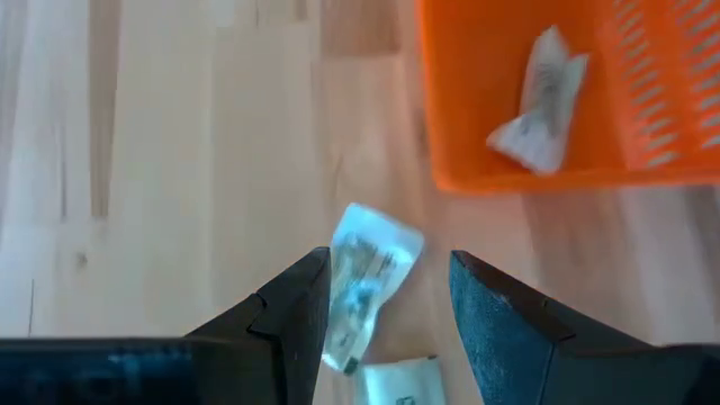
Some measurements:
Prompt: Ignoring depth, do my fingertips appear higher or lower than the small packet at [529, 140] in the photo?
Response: lower

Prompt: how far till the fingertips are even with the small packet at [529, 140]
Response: around 5.3cm

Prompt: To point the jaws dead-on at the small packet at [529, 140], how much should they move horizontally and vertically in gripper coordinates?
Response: 5.8cm right; 3.0cm up

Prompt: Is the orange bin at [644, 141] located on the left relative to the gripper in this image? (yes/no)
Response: no

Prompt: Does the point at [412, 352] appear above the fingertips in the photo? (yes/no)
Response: no

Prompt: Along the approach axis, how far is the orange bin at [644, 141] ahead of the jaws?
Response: around 6.0cm

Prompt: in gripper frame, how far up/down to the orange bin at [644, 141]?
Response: 2.9cm up

